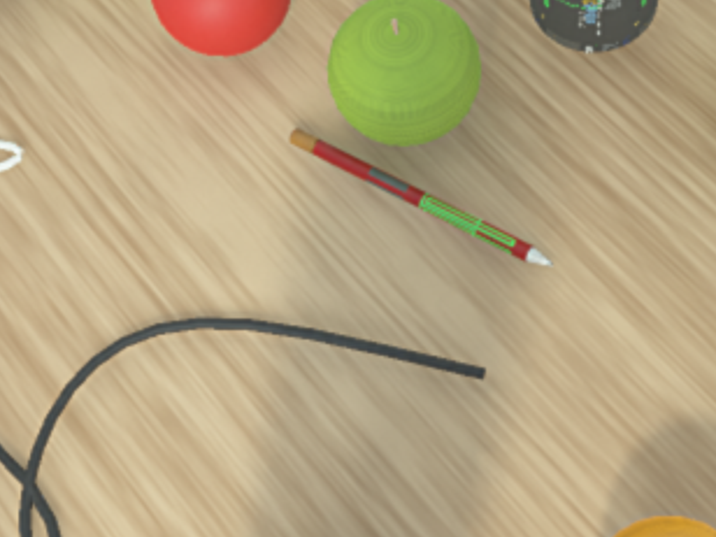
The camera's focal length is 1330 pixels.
1. Are the camera and the pen at pixel (417, 198) less than 50 inches apart?
yes
2. Tell me the distance between the camera and point (233, 24). Report lengths in inches.
Seen from the camera, point (233, 24) lies at a depth of 25.6 inches.
3. Depth to point (414, 203), please. Report lengths in inches.
The depth at point (414, 203) is 25.4 inches.
4. Which is nearer in depth, point (49, 163) or point (484, 487)?
Comparing point (49, 163) with point (484, 487), the nearer to the camera is point (484, 487).
5. closer to camera: point (710, 475) or point (8, 163)?
Point (710, 475) and point (8, 163) differ in depth, and the closer of them is point (710, 475).
